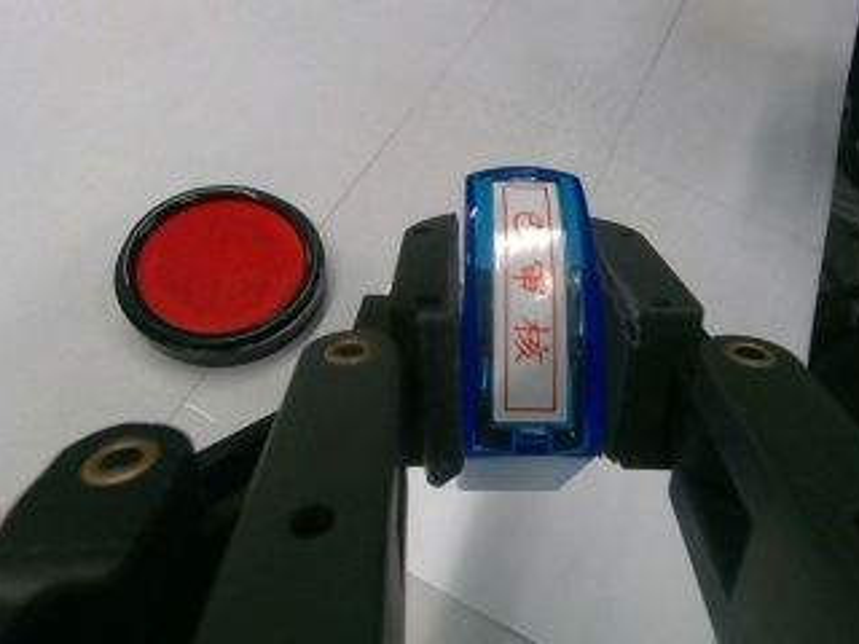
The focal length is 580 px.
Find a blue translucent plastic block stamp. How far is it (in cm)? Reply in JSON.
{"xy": [530, 291], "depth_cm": 9.7}
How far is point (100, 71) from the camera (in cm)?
25.3
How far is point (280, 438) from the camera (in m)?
0.063
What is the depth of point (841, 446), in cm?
6.2
